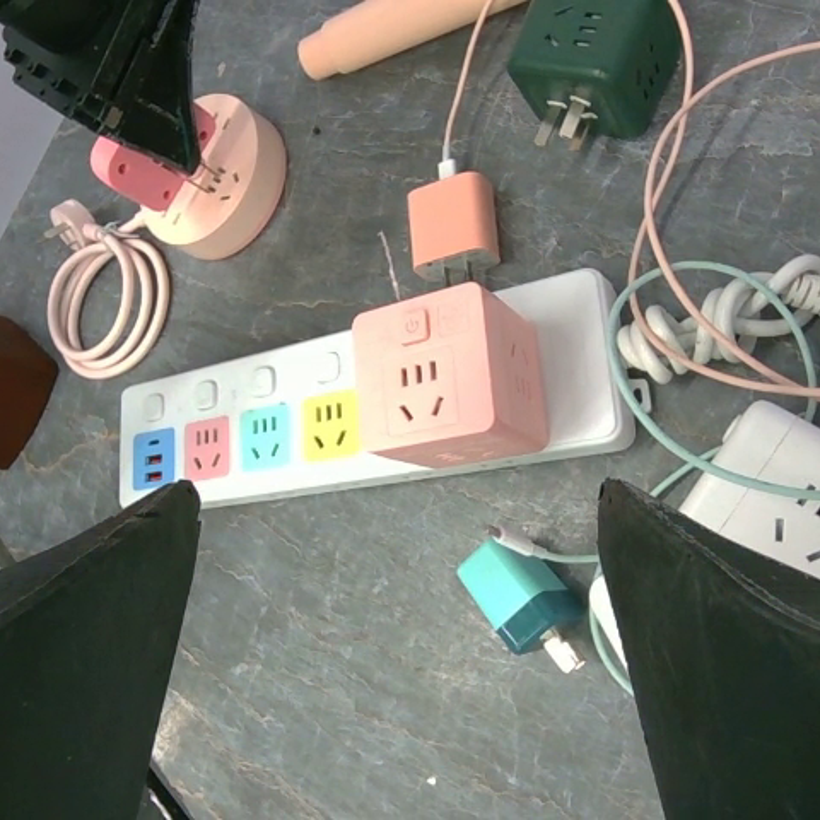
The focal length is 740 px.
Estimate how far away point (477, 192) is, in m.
0.363
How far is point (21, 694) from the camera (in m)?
0.081
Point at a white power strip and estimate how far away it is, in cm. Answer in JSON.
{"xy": [207, 410], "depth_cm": 41.9}
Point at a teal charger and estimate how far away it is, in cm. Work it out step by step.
Pixel: (525, 598)
Endpoints: (475, 551), (581, 664)
Size in pixels = sqrt((581 - 475)**2 + (664 - 551)**2) = 155 px
Real size ~ 6.5 cm
Depth = focal length * real size / size in pixels = 740 * 6.5 / 155 = 31.0 cm
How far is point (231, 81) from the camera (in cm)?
50.3
